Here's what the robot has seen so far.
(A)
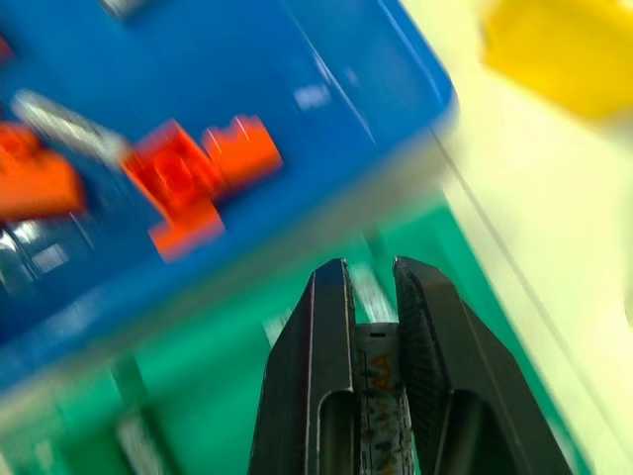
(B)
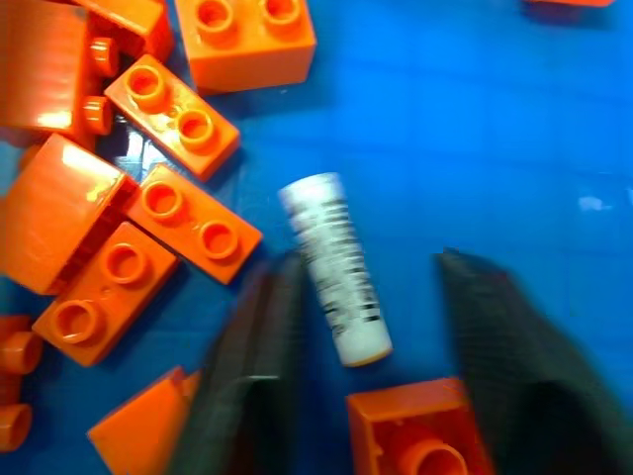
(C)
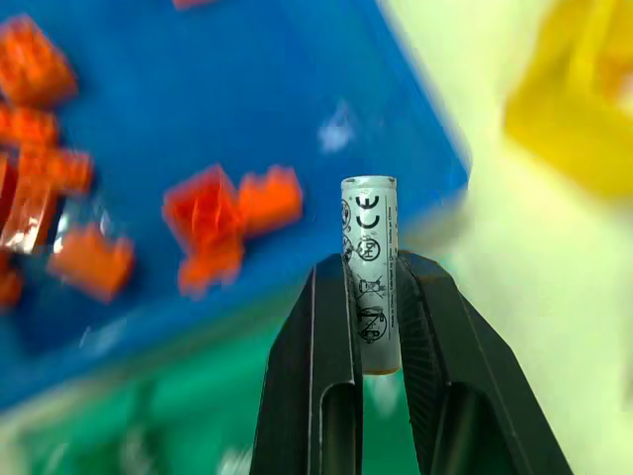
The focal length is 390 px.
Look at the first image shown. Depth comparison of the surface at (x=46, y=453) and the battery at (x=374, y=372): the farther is the surface at (x=46, y=453).
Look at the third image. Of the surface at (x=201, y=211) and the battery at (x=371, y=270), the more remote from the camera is the surface at (x=201, y=211).
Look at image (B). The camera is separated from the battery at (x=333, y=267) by 10.0 cm.
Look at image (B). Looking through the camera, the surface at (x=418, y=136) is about 12.2 cm away.
